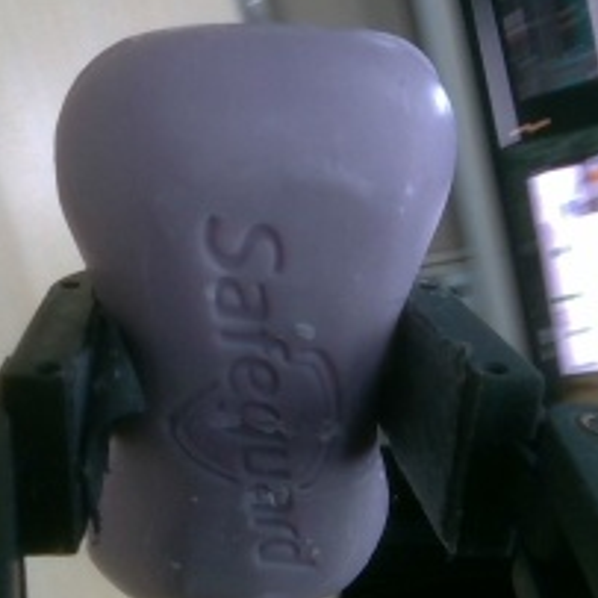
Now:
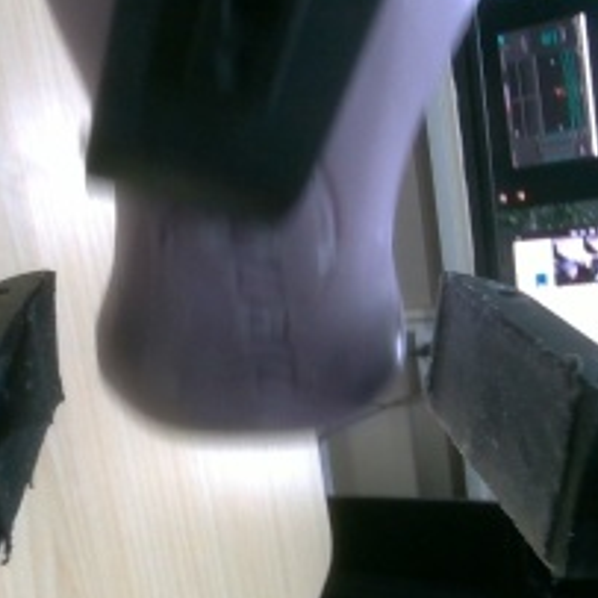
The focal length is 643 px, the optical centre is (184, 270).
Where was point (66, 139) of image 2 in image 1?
[26, 88]
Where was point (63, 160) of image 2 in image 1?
[25, 109]
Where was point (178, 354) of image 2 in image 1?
moved
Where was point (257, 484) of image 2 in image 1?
hidden
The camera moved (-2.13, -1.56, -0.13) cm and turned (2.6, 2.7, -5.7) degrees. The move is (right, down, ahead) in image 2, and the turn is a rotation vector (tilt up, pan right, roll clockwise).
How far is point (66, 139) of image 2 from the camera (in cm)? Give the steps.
Same point in image 1: (26, 88)
Lens distortion: small
With the camera's turn undone = (26, 88) rotated by (-2.6, -2.7, 5.7) degrees = (13, 101)
Disparity in x = 13 - 66 = -53 px
Pixels from centre = 13 - 184 = -171 px
Depth = (focal length * move right - pixels from centre * move ahead) / disparity = (643 * (-2.13) - (-171) * (-0.13)) / (-53) = (-1369.59 - 22.23) / (-53) = -1391.82 / (-53) = 26.3 cm
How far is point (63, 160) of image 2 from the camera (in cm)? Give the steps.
Same point in image 1: (25, 109)
Lens distortion: small
With the camera's turn undone = (25, 109) rotated by (-2.6, -2.7, 5.7) degrees = (10, 121)
Disparity in x = 10 - 63 = -53 px
Pixels from centre = 10 - 184 = -174 px
Depth = (focal length * move right - pixels from centre * move ahead) / disparity = (643 * (-2.13) - (-174) * (-0.13)) / (-53) = (-1369.59 - 22.62) / (-53) = -1392.21 / (-53) = 26.3 cm
